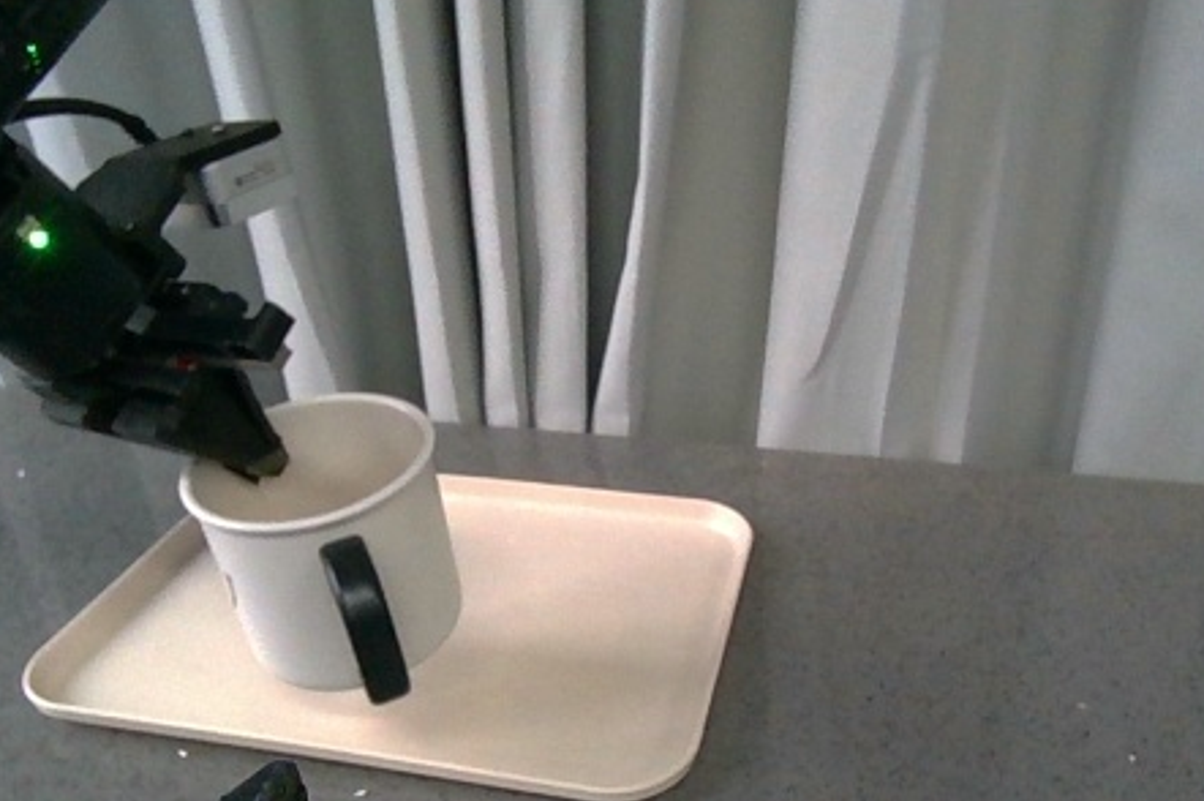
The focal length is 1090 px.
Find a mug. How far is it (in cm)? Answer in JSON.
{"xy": [330, 548], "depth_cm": 39.6}
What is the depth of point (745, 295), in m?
0.648
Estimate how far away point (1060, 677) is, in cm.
49.2
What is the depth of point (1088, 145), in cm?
55.9
